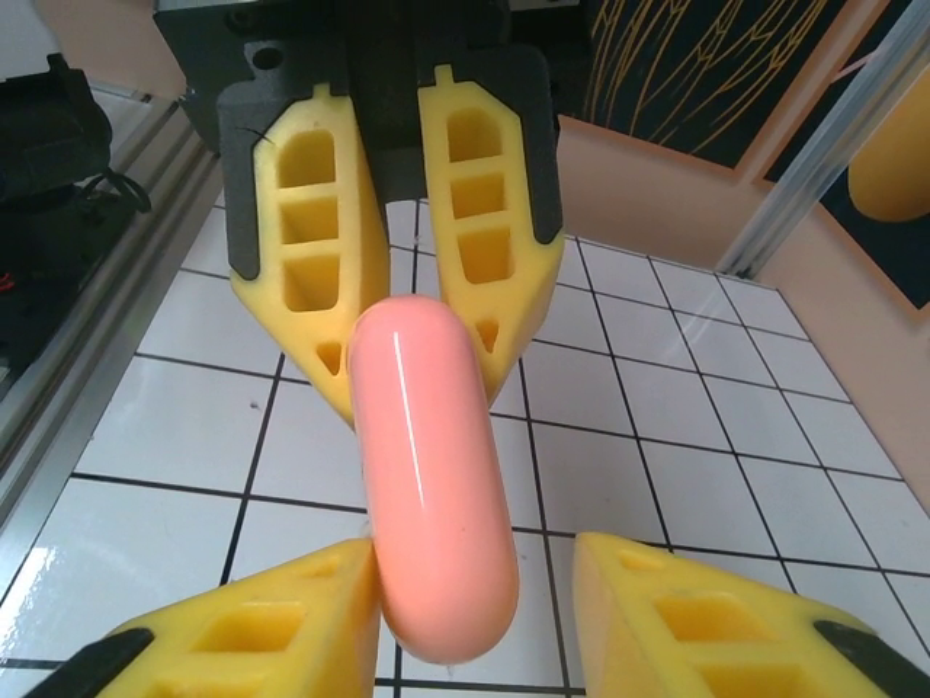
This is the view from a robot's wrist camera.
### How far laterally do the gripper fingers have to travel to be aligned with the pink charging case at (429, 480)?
Left 0.7 cm.

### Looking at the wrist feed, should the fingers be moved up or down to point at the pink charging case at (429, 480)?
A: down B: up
B

